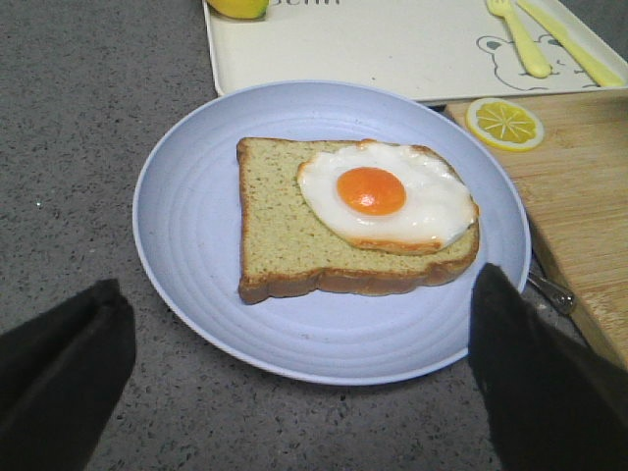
Checking: how far is the spot at pixel column 215, row 371 from my camera right now? Tell me briefly. Answer: 9.3 in from the camera.
How far is the spot at pixel column 321, row 122 from where the picture was taken? Tell me briefly. Answer: 13.8 in, roughly.
Which object has the greater depth, the spot at pixel column 273, row 187 or the spot at pixel column 291, row 353? Tell me briefly. Answer: Farther: the spot at pixel column 273, row 187
depth of the spot at pixel column 62, row 276
Answer in a sentence. Answer: It's 10.3 in away.
Depth check: which is nearer the camera, the spot at pixel column 124, row 291 or the spot at pixel column 15, row 126? Answer in a sentence. Answer: The nearer one is the spot at pixel column 124, row 291.
